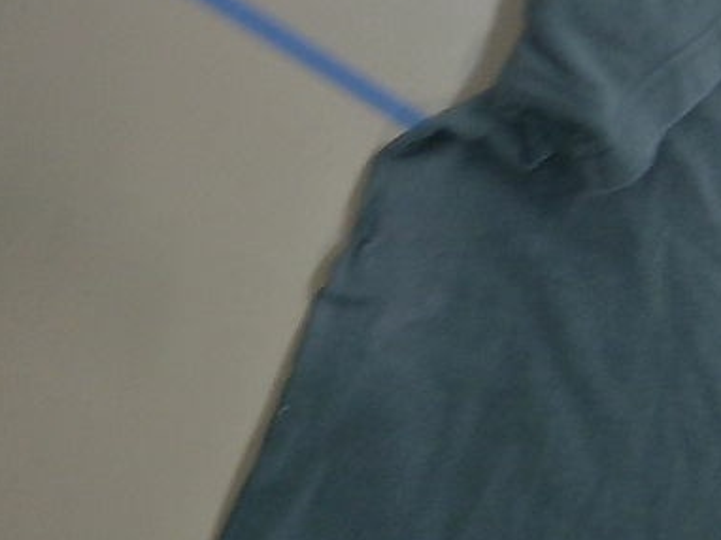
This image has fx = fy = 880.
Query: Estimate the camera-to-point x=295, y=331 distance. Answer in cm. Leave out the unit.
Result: 27.6
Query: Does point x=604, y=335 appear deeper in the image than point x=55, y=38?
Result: Yes.
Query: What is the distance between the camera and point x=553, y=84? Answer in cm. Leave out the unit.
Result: 32.5
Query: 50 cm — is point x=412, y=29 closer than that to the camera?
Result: Yes.
